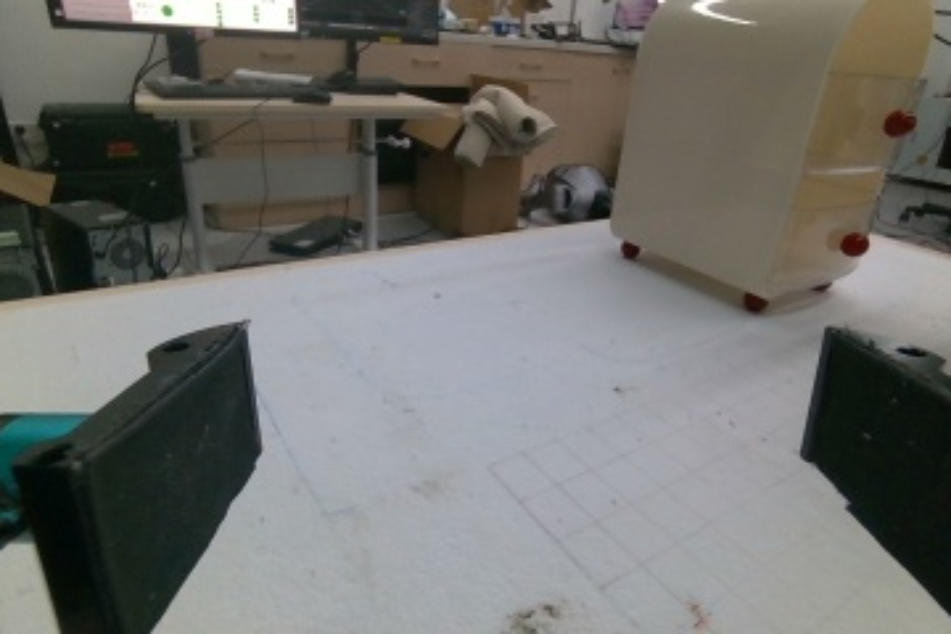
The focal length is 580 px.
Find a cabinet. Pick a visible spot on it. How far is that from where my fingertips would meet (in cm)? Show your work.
Where the fingertips would meet: at (521, 355), depth ≈ 11.4 cm
Cabinet: at (759, 146), depth ≈ 38.7 cm
Forward = object depth - fingertip depth = 38.7 - 11.4 = 27.3 cm
Right of the fingertips ≈ 18.5 cm
Down from the fingertips ≈ -12.3 cm
Total distance = √(forward² + right² + down²) = √(27.3² + 18.5² + (-12.3)²) = 35.2 cm
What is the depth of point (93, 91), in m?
2.36
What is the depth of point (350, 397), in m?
0.29
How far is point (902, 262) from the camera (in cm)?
57.1
